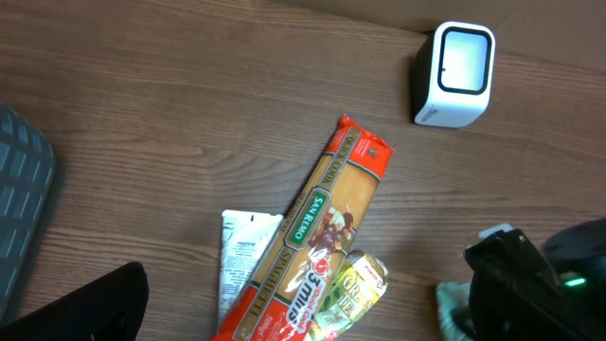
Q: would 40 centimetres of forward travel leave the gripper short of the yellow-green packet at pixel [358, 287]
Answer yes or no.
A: No
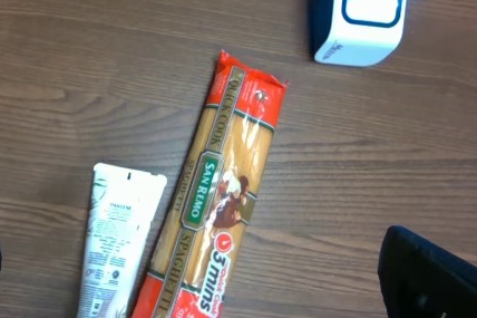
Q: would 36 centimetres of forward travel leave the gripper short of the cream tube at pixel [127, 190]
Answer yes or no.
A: No
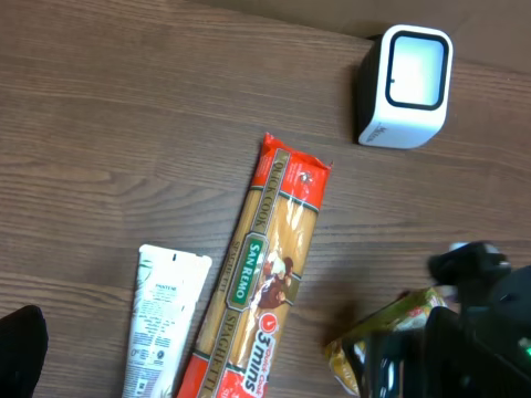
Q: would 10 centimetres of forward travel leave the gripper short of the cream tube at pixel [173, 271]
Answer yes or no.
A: Yes
